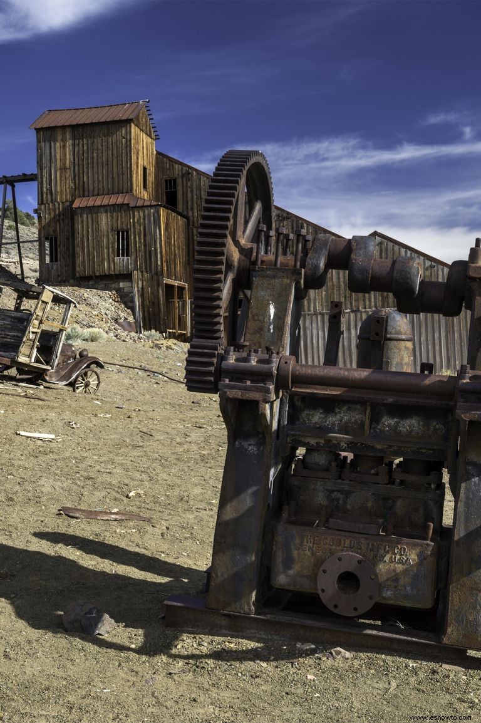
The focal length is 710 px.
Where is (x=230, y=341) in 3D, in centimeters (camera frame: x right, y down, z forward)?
(-7, -13, 479)

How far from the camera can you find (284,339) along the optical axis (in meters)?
4.16

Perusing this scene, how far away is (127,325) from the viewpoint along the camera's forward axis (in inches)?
1011

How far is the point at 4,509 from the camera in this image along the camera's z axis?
6.44m

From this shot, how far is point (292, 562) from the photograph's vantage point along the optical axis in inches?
154

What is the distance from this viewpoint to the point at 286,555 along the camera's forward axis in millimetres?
3906

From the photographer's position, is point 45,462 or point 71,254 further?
point 71,254

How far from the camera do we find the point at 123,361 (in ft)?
60.6

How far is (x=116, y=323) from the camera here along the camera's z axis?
83.3ft

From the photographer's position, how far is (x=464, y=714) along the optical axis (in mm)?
3158

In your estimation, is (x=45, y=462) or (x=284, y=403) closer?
(x=284, y=403)

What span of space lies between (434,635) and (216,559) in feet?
3.96

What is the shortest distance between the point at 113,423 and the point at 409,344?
7446mm

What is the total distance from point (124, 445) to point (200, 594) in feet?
17.6

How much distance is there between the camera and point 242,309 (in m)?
4.91

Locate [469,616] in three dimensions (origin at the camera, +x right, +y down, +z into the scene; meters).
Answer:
(1.15, 1.28, 3.59)

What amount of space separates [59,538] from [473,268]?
151 inches

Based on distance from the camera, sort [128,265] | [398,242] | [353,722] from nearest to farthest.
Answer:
[353,722]
[398,242]
[128,265]

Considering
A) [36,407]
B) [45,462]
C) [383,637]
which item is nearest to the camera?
[383,637]

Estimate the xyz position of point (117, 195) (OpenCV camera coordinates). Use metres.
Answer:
(-4.72, -6.35, 27.34)

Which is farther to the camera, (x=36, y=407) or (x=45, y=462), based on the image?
(x=36, y=407)

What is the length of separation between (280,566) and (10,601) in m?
1.78

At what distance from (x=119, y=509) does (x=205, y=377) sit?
344 cm
